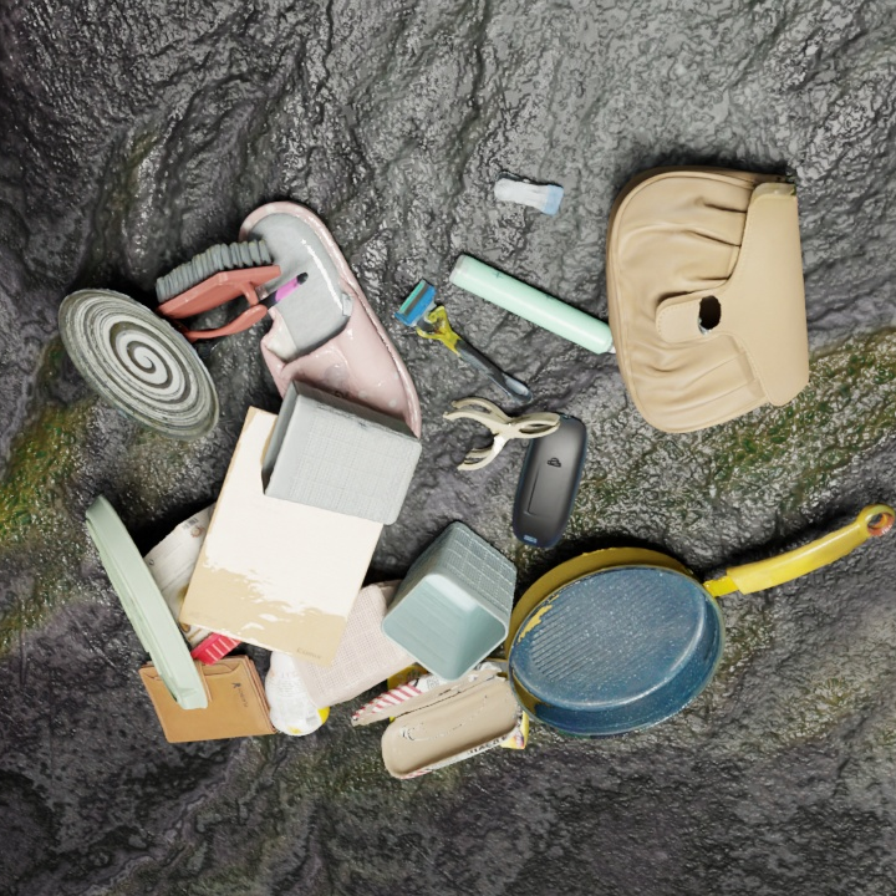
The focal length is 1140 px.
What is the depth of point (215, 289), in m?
0.962
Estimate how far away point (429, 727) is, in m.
1.060
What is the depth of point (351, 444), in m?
0.925
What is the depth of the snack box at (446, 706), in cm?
114.8
